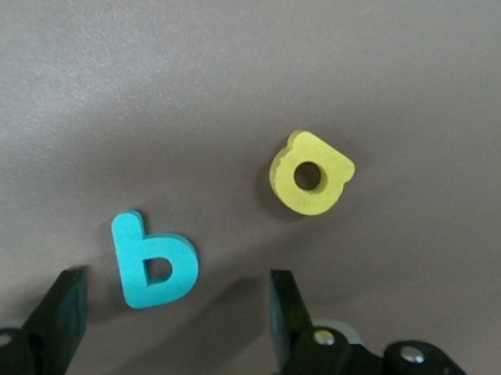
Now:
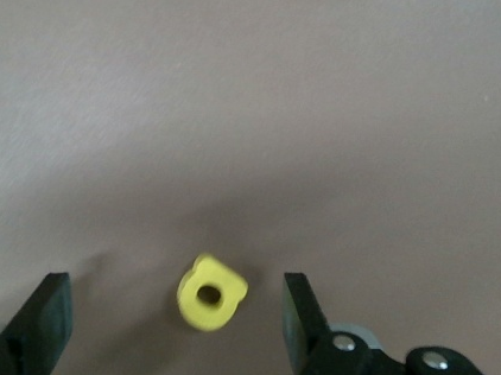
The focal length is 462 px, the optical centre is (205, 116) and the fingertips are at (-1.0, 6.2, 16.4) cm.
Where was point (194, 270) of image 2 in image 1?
[289, 146]
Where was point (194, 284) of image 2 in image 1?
[290, 161]
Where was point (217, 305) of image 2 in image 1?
[318, 189]
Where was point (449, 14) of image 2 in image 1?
out of view
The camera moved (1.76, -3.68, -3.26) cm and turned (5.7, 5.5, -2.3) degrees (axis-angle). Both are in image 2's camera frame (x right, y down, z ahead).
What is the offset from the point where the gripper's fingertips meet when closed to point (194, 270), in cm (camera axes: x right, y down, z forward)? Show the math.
In image 1: (289, 146)
Lens distortion: small
Without the rotation = (289, 146) rotated by (-5.7, -5.5, 2.3) degrees = (242, 194)
Shift in y = 194 - 270 = -76 px
Pixels from centre = 194 - 116 = 78 px
Depth = (focal length · move down - pixels from centre · move ahead) / shift = (462 · (-3.68) - 78 · (-3.26)) / (-76) = (-1700.16 - (-254.28)) / (-76) = -1445.88 / (-76) = 19.0 cm
Right of the camera = (x - centre x) · depth / focal length = (194 - 205) · 19.0 / 462 = -0.5 cm
Down from the camera = (y - centre y) · depth / focal length = (270 - 116) · 19.0 / 462 = 6.3 cm
Offset = (right, down, depth) - fingertips = (-0.5, 6.3, 19.0) - (-1.0, 6.2, 16.4) = (0.5, 0.1, 2.6) cm
Between the fingers? no
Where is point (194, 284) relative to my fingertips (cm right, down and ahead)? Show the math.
In image 1: (290, 161)
Lens distortion: small
Without the rotation = (290, 161) rotated by (-5.7, -5.5, 2.3) degrees = (243, 210)
Shift in y = 210 - 284 = -74 px
Pixels from centre = 210 - 116 = 94 px
Depth = (focal length · move down - pixels from centre · move ahead) / shift = (462 · (-3.68) - 94 · (-3.26)) / (-74) = (-1700.16 - (-306.44)) / (-74) = -1393.72 / (-74) = 18.8 cm
Right of the camera = (x - centre x) · depth / focal length = (194 - 205) · 18.8 / 462 = -0.4 cm
Down from the camera = (y - centre y) · depth / focal length = (284 - 116) · 18.8 / 462 = 6.8 cm
Offset = (right, down, depth) - fingertips = (-0.4, 6.8, 18.8) - (-1.0, 6.2, 16.4) = (0.6, 0.6, 2.4) cm
Between the fingers? no
